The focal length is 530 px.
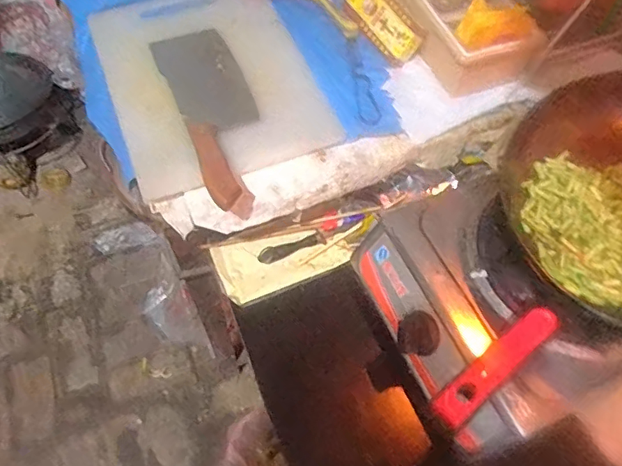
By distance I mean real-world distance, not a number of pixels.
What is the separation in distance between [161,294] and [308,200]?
590mm

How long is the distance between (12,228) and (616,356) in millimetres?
1511

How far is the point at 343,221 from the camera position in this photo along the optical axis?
30.11 inches

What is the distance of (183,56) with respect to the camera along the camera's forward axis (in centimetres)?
72.0

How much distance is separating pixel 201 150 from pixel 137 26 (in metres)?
0.243

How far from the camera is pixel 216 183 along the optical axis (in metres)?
0.598

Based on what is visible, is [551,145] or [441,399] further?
[551,145]

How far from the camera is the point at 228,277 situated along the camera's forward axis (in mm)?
722

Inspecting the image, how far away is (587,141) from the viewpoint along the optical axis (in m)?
0.624

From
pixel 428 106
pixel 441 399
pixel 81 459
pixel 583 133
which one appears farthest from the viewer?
pixel 81 459

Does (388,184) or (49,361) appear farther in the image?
(49,361)

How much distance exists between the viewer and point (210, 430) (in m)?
1.276

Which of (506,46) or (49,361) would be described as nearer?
(506,46)

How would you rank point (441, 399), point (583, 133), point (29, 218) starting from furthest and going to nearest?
point (29, 218) → point (583, 133) → point (441, 399)

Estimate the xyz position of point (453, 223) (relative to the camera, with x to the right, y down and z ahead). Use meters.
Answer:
(0.174, -0.011, 0.648)

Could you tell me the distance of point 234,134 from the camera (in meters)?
0.670

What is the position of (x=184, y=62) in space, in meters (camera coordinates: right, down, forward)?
(-0.168, -0.228, 0.713)

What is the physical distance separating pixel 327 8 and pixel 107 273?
1.032 metres

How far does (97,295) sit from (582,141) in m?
1.220

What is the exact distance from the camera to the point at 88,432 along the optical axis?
125.0cm

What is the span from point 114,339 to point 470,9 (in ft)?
3.718

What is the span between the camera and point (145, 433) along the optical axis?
1.265 metres

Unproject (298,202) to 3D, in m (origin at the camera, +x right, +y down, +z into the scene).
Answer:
(-0.016, -0.038, 0.661)
